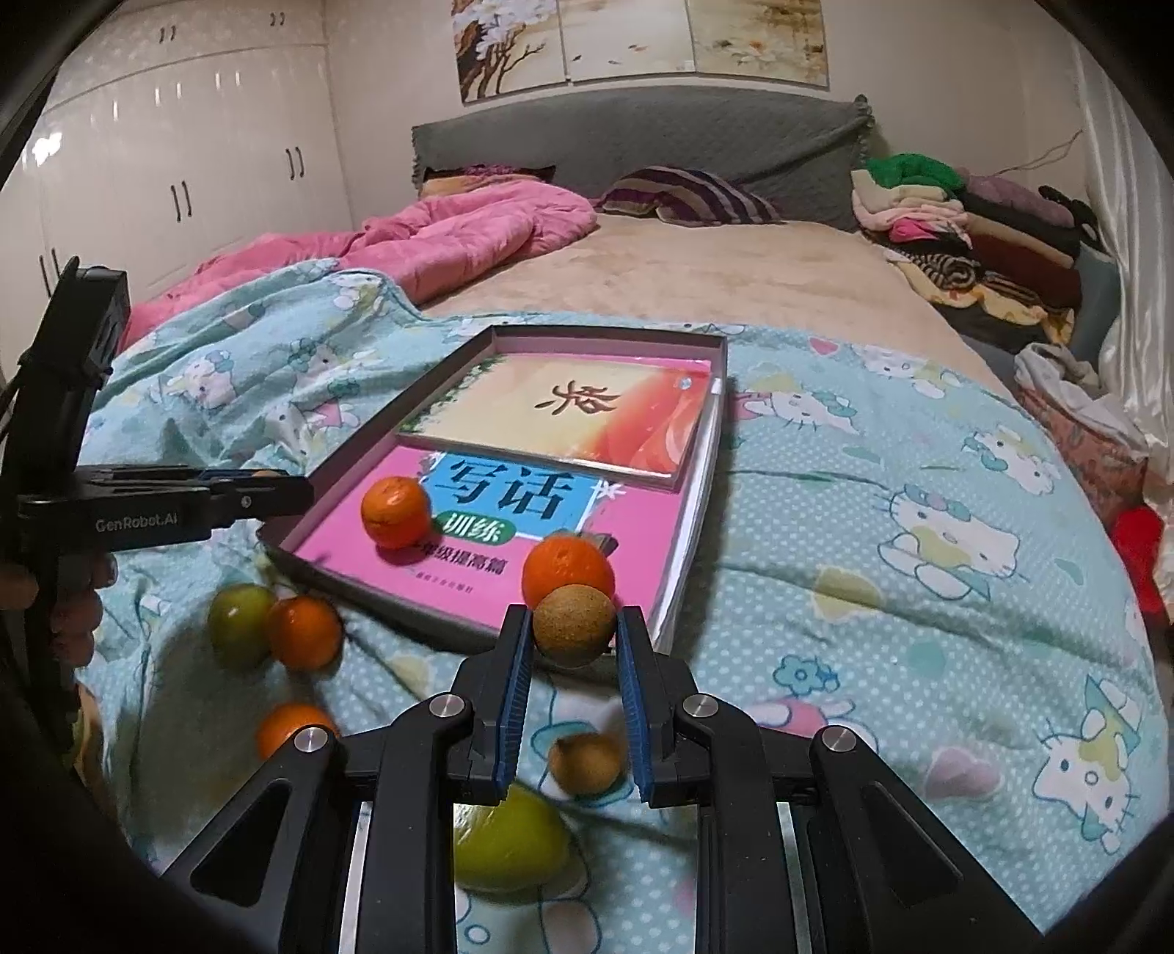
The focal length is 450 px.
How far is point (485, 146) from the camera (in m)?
1.650
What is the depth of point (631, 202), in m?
1.321
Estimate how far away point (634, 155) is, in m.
1.509
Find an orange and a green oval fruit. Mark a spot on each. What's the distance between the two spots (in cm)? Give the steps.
Orange: pixel (560, 561), depth ≈ 17.3 cm
Green oval fruit: pixel (238, 610), depth ≈ 17.6 cm
Gap across the image ≈ 16.7 cm
Depth gap = 17.6 - 17.3 = 0.3 cm
Total distance = √(gap across the image² + depth gap²) = √(16.7² + 0.3²) = 16.7 cm
